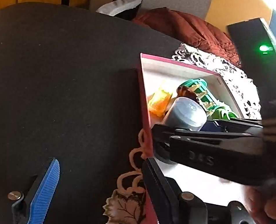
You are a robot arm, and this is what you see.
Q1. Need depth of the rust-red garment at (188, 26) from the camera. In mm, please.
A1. 709 mm

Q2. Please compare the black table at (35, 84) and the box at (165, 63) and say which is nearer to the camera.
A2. the black table

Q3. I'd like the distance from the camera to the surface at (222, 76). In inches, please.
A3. 16.8 in

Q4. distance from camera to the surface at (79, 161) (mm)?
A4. 186 mm

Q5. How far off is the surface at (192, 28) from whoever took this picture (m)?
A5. 0.710 m

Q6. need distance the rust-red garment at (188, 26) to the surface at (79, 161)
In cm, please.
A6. 74.1 cm

